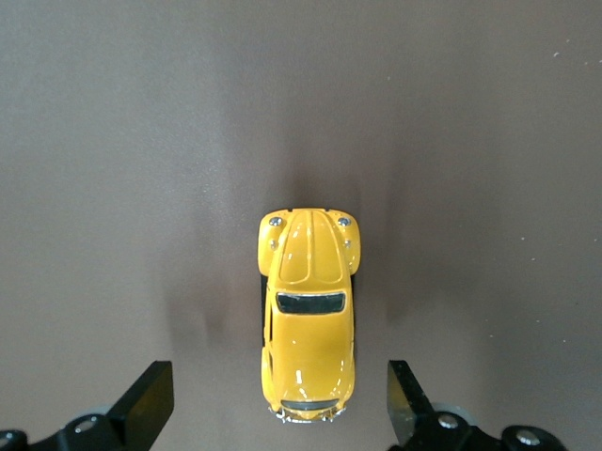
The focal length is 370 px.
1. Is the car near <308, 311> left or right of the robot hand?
Looks like right.
